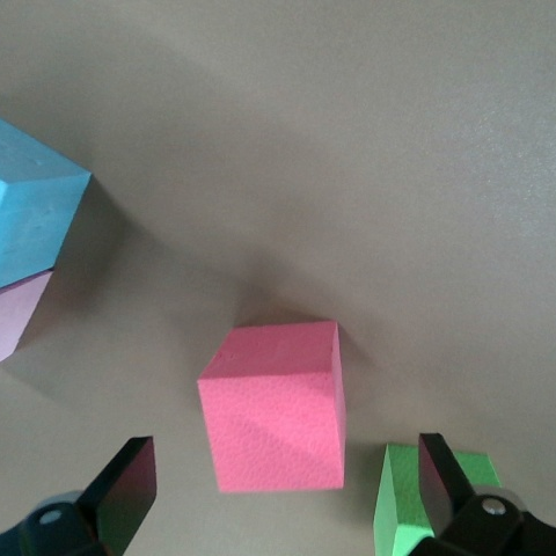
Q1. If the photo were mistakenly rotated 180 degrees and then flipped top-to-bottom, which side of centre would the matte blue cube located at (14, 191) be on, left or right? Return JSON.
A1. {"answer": "right"}

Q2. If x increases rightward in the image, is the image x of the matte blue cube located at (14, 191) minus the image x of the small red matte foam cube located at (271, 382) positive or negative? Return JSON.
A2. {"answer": "negative"}

